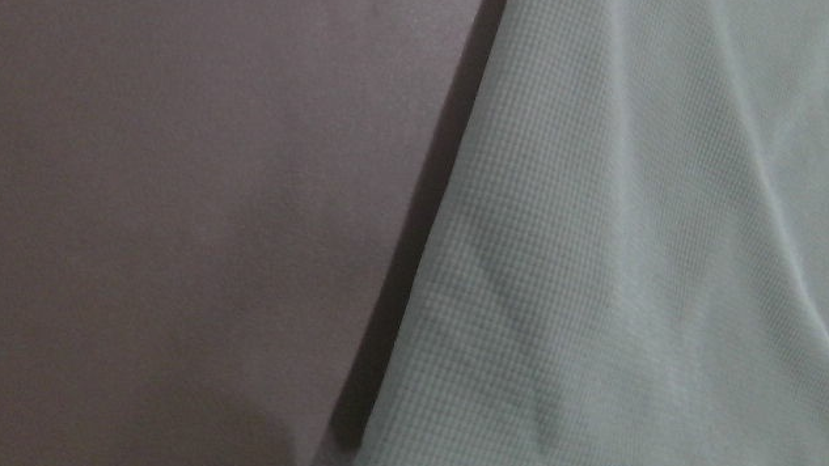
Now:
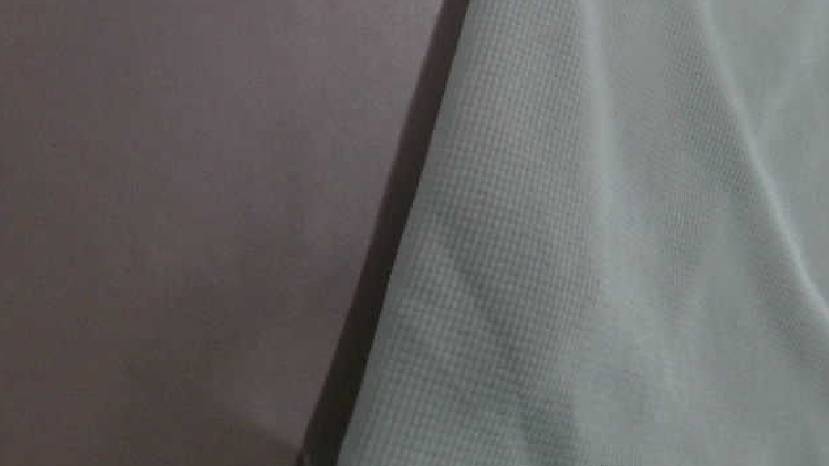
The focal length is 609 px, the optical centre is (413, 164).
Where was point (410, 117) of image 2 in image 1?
[443, 120]
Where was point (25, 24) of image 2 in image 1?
[97, 14]
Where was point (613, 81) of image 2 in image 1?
[634, 97]
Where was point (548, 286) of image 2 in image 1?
[564, 288]
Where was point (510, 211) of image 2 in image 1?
[533, 215]
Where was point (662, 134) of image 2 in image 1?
[676, 149]
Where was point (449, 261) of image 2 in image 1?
[474, 259]
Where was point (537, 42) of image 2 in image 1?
[566, 56]
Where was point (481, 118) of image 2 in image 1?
[510, 125]
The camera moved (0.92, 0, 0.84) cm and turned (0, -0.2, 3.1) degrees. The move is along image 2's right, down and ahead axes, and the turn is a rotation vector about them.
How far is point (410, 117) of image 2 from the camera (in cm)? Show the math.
Match in image 1: (443, 120)
Lens distortion: small
Corrected for the turn = (443, 120) rotated by (0, 0.2, -3.1) degrees = (443, 118)
Shift in x = 443 − 410 = 33 px
Pixels from centre = 443 − 413 = 30 px
Depth = (focal length × move right − pixels from centre × move ahead) / shift = (609 × 0.92 − 30 × 0.84) / 33 = (560.28 − 25.2) / 33 = 535.08 / 33 = 16.2 cm
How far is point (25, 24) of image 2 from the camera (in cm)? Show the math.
Match in image 1: (97, 14)
Lens distortion: small
Corrected for the turn = (97, 14) rotated by (0, 0.2, -3.1) degrees = (92, 31)
Shift in x = 92 − 25 = 67 px
Pixels from centre = 92 − 413 = -321 px
Depth = (focal length × move right − pixels from centre × move ahead) / shift = (609 × 0.92 − (-321) × 0.84) / 67 = (560.28 − (-269.64)) / 67 = 829.92 / 67 = 12.4 cm
